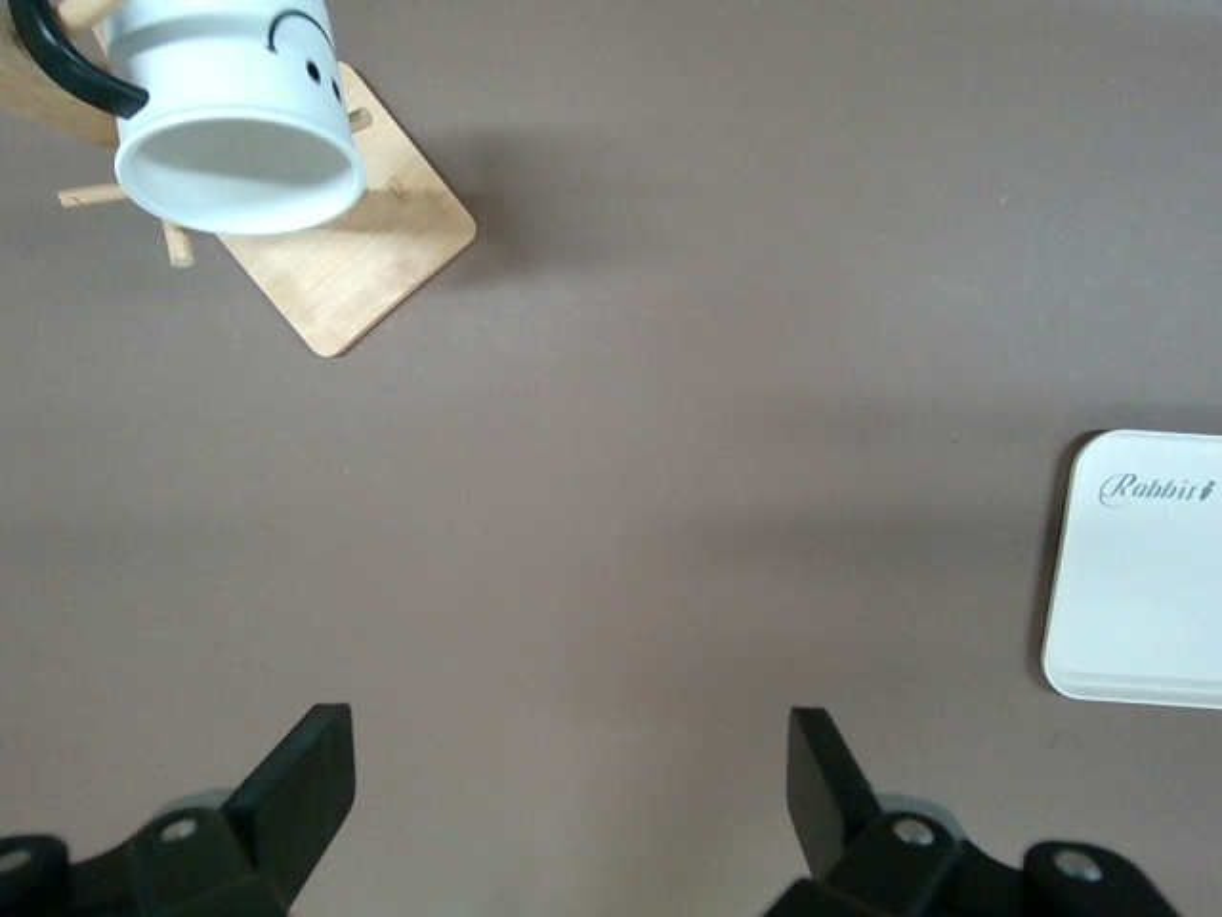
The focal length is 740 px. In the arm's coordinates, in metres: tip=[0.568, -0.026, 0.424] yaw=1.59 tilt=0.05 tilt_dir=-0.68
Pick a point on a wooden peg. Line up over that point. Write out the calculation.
Wooden peg: pixel (176, 237)
Where the gripper would land: (622, 476)
Error right in the picture: about -0.201 m
Error up in the picture: about 0.150 m
Picture right, in the arm's axes = (cos(yaw), sin(yaw)) = (cos(1.59), sin(1.59)) = (-0.019, 1.000)
Picture up, in the arm's axes = (-sin(yaw), cos(yaw)) = (-1.000, -0.019)
Move = error right * picture right + error up * picture up = -0.201 * (-0.019, 1.000) + 0.150 * (-1.000, -0.019) = (-0.146, -0.204) m
Goal = tip + move = (0.568, -0.026) + (-0.146, -0.204) = (0.422, -0.230) m
Distance to move = sqrt((-0.146)^2 + (-0.204)^2) = 0.251 m
Lined up to begin with (within 0.02 m)? 0.251 >= 0.02, so no
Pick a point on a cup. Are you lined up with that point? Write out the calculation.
Cup: pixel (222, 90)
Where the gripper would land: (622, 476)
Error right in the picture: about -0.132 m
Error up in the picture: about 0.186 m
Picture right, in the arm's axes = (cos(yaw), sin(yaw)) = (cos(1.59), sin(1.59)) = (-0.019, 1.000)
Picture up, in the arm's axes = (-sin(yaw), cos(yaw)) = (-1.000, -0.019)
Move = error right * picture right + error up * picture up = -0.132 * (-0.019, 1.000) + 0.186 * (-1.000, -0.019) = (-0.183, -0.136) m
Goal = tip + move = (0.568, -0.026) + (-0.183, -0.136) = (0.385, -0.162) m
Distance to move = sqrt((-0.183)^2 + (-0.136)^2) = 0.228 m
Lined up (within 0.02 m)? 0.228 >= 0.02, so no
